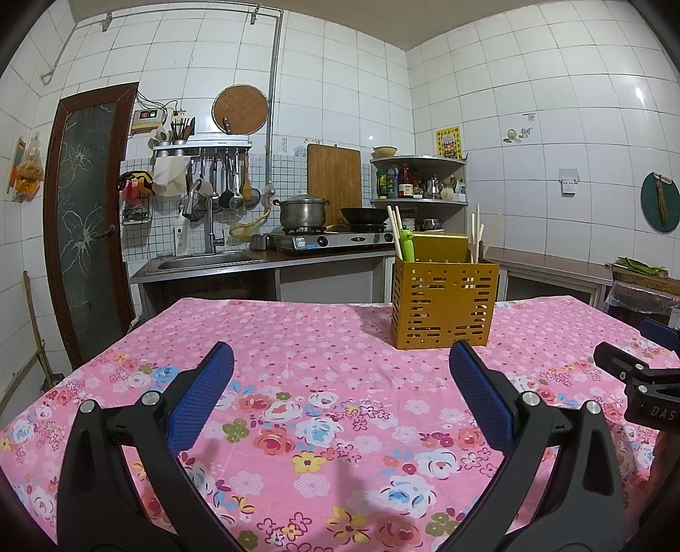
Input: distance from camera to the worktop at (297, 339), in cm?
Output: The worktop at (297, 339) appears at a camera distance of 39.1 centimetres.
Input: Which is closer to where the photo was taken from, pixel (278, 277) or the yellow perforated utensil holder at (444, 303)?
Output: When pixel (278, 277) and the yellow perforated utensil holder at (444, 303) are compared by distance to the camera, the closer is the yellow perforated utensil holder at (444, 303).
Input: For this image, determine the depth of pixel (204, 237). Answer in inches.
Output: The estimated depth of pixel (204, 237) from the camera is 54.3 inches.
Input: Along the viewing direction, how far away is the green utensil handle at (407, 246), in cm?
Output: The estimated depth of the green utensil handle at (407, 246) from the camera is 39.5 centimetres.
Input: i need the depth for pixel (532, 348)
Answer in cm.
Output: In camera coordinates, pixel (532, 348) has a depth of 31.8 centimetres.
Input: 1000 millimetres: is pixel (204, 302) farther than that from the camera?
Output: Nope
